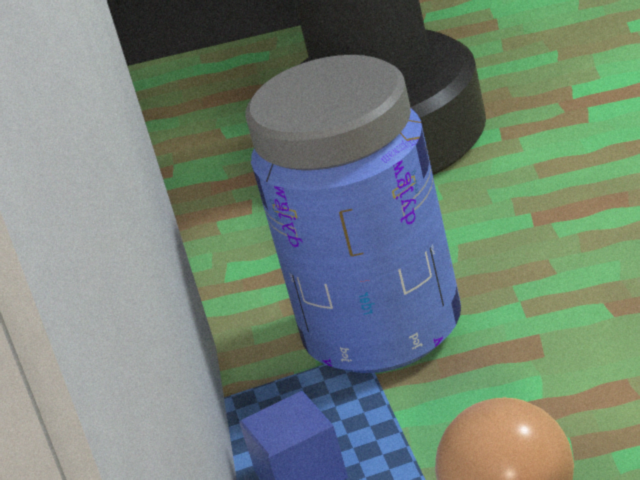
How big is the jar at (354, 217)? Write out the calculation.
True size ≈ 11.3 cm
Edges: (315, 60), (392, 369)
Size in the image = √((392 - 315)² + (369 - 60)²) = 318 px
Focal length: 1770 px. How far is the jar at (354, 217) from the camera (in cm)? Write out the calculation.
Depth = focal length × true size / size in the image = 1770 × 11.3 / 318 = 62.9 cm
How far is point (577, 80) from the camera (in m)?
0.790
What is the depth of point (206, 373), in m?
0.601
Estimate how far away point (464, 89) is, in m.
0.742
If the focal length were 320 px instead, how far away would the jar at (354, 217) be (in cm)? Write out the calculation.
Depth = focal length × true size / size in the image = 320 × 11.3 / 318 = 11.4 cm
